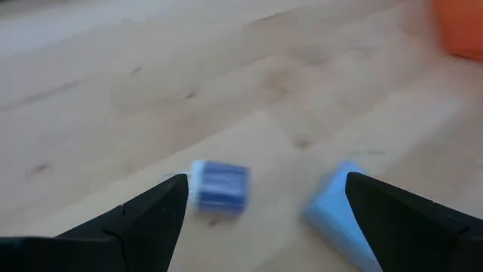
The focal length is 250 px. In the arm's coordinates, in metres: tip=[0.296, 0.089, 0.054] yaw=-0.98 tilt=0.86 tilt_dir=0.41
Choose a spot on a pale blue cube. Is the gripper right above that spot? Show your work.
Pale blue cube: at (337, 208)
Going straight down, the gripper lands at: (247, 202)
Error right in the image ~ 0.055 m
Error up in the image ~ -0.003 m
Image right, in the arm's axes = (cos(yaw), sin(yaw)) = (cos(-0.98), sin(-0.98)) = (0.557, -0.830)
Image up, in the arm's axes = (-sin(yaw), cos(yaw)) = (0.830, 0.557)
Move = error right * image right + error up * image up = 0.055 * (0.557, -0.830) + (-0.003) * (0.830, 0.557) = (0.028, -0.047) m
Goal = tip + move = (0.296, 0.089) + (0.028, -0.047) = (0.324, 0.042) m
Distance to move = sqrt(0.028**2 + (-0.047)**2) = 0.055 m
Lined up (within 0.02 m)? 0.055 >= 0.02, so no
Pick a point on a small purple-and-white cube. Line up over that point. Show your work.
Small purple-and-white cube: at (219, 187)
Going straight down, the gripper lands at: (247, 202)
Error right in the image ~ -0.017 m
Error up in the image ~ 0.007 m
Image right, in the arm's axes = (cos(yaw), sin(yaw)) = (cos(-0.98), sin(-0.98)) = (0.557, -0.830)
Image up, in the arm's axes = (-sin(yaw), cos(yaw)) = (0.830, 0.557)
Move = error right * image right + error up * image up = -0.017 * (0.557, -0.830) + 0.007 * (0.830, 0.557) = (-0.004, 0.018) m
Goal = tip + move = (0.296, 0.089) + (-0.004, 0.018) = (0.292, 0.107) m
Distance to move = sqrt((-0.004)**2 + 0.018**2) = 0.018 m
Already lined up (within 0.02 m)? 0.018 < 0.02, so yes
